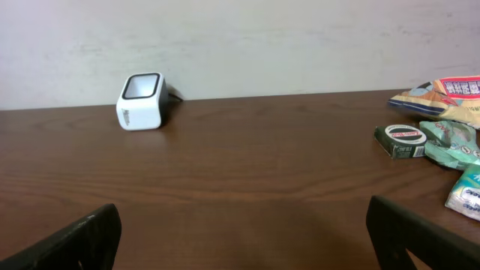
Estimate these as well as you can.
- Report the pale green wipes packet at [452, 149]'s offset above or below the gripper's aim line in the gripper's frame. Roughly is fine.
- 89 millimeters down
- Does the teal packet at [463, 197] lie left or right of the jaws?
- right
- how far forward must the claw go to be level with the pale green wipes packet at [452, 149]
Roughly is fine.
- around 228 millimeters
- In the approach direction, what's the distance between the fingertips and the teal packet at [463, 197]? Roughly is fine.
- around 152 millimeters
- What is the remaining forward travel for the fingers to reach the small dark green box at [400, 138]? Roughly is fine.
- around 270 millimeters
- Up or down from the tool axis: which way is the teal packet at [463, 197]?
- down
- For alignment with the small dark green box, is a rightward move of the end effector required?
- yes
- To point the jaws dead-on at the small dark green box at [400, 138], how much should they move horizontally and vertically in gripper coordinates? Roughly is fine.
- 253 millimeters right / 92 millimeters down
